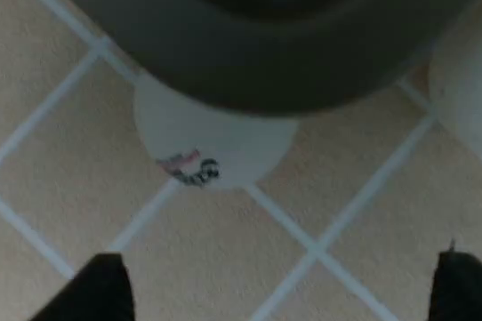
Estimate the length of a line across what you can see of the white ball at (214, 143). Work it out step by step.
Actual span ~ 4.1 cm
Opposite edges: (135, 119), (276, 163)
Span in pixels = sqrt((276 - 135)**2 + (163 - 119)**2) = 148 px
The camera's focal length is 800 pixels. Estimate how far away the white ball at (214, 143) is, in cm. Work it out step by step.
Depth = focal length * actual span / span in pixels = 800 * 4.1 / 148 = 22.2 cm
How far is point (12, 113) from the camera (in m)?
0.221
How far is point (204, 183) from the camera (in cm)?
21.5
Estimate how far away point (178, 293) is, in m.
0.212
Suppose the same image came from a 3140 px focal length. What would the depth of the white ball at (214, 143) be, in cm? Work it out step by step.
Depth = focal length * actual span / span in pixels = 3140 * 4.1 / 148 = 87.0 cm
